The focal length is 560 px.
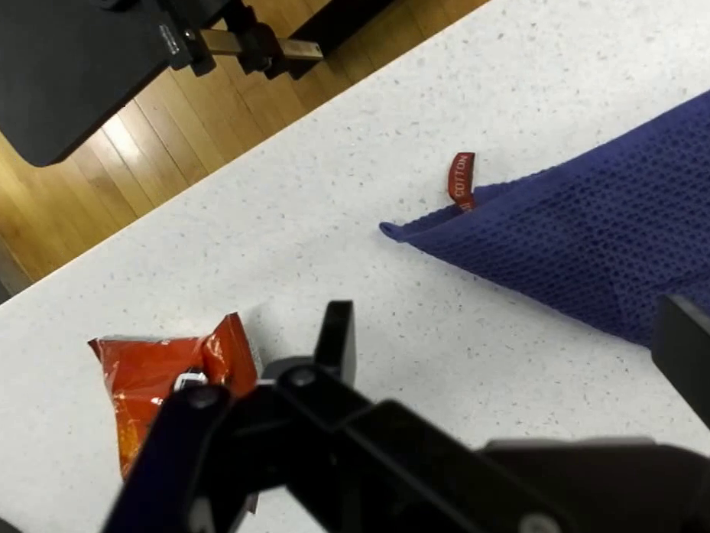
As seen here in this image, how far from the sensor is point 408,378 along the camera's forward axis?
36.1 cm

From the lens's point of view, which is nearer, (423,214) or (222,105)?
(423,214)

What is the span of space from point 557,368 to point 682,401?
0.074 meters

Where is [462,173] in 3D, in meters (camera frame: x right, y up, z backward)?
(0.058, 0.050, -0.296)

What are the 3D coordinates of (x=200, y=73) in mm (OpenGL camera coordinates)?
(-104, 131, -386)

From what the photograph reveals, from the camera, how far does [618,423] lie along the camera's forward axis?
33.2 centimetres

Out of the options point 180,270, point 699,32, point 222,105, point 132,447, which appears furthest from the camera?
point 222,105

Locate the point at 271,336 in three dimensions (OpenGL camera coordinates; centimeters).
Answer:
(-5.5, -4.6, -37.9)

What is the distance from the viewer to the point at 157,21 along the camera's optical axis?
0.360 metres

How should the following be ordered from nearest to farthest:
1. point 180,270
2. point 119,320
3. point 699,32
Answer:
point 699,32 < point 180,270 < point 119,320

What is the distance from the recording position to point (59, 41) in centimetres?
43.6

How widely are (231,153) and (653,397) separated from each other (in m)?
1.150

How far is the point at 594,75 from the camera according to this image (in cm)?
26.9

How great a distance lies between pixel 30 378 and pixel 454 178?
367mm

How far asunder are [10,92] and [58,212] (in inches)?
45.90

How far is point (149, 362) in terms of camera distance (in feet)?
1.230

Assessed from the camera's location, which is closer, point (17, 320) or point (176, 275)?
point (176, 275)

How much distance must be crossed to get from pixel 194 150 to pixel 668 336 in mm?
1314

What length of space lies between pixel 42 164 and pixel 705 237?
486mm

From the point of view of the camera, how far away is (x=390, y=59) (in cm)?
111.9

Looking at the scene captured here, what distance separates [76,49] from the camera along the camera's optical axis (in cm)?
43.4

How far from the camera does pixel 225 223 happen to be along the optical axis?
0.358 meters

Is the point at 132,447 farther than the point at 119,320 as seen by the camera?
No
